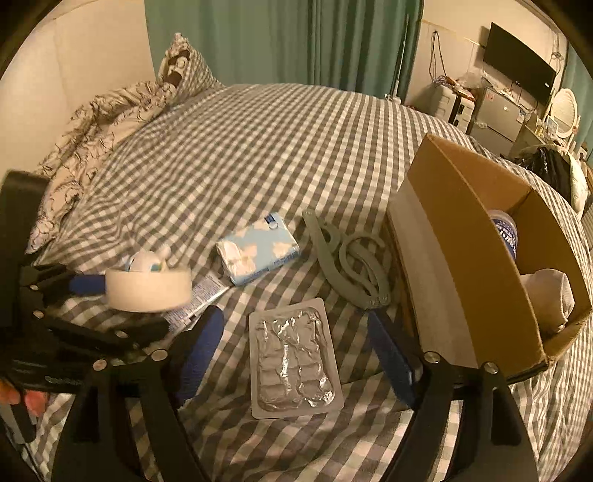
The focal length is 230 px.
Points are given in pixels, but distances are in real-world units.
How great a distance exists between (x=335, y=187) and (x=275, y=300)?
0.159 metres

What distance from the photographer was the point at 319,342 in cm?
16.5

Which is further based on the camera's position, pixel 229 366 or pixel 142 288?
pixel 229 366

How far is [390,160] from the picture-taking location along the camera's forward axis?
294 mm

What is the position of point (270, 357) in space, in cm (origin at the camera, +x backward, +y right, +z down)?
(-16.3, -2.0, 8.5)

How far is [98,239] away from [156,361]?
0.765 ft

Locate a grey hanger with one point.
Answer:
(352, 263)

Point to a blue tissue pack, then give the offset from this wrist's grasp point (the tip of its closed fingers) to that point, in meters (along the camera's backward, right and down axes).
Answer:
(259, 252), offset (-0.081, -0.034, -0.033)

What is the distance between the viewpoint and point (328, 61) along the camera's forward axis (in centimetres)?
147.9

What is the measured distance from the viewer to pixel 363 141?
0.320m

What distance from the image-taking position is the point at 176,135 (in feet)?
1.167

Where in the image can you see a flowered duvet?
(93,130)

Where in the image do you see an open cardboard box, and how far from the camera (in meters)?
(463, 223), 0.103 meters

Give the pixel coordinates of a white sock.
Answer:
(549, 297)

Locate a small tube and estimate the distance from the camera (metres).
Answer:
(200,297), 0.203 metres

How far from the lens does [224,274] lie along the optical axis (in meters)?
0.219

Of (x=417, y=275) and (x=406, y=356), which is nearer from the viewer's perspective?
(x=406, y=356)

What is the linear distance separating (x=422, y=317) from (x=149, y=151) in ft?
1.482

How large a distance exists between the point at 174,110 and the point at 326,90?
36.7 cm

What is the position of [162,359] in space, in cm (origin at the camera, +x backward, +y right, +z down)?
(-6.7, -4.9, 4.1)

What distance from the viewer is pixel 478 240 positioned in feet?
0.299

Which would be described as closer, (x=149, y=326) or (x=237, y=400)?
(x=149, y=326)

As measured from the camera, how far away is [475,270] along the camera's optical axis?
0.092 metres
